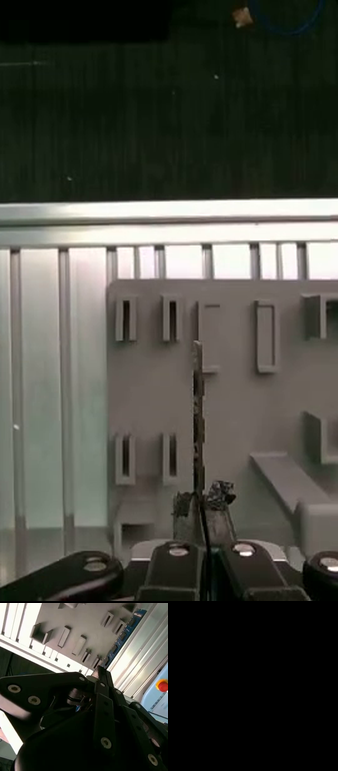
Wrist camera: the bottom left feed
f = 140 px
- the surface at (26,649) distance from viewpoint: 16.2 in.
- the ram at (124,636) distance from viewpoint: 6.5 in.
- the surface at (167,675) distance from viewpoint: 14.7 in.
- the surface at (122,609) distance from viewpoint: 12.9 in.
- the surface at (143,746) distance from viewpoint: 2.8 in.
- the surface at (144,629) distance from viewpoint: 13.9 in.
